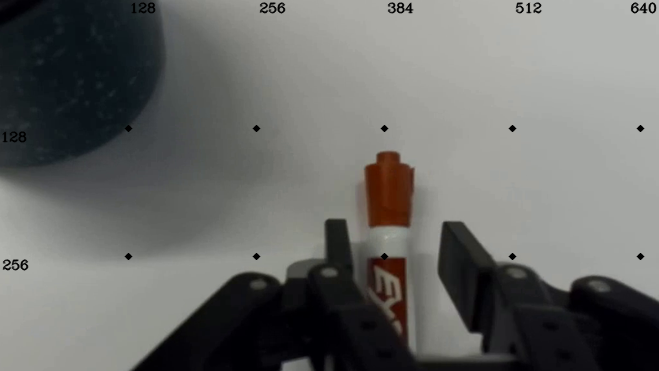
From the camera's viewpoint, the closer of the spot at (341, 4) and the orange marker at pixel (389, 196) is the orange marker at pixel (389, 196).
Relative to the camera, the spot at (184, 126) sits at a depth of 0.185 m.
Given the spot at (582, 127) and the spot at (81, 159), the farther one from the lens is the spot at (582, 127).
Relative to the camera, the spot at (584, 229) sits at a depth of 0.214 m.
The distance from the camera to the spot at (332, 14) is 0.210 m.
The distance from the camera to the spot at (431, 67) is 0.215 m.
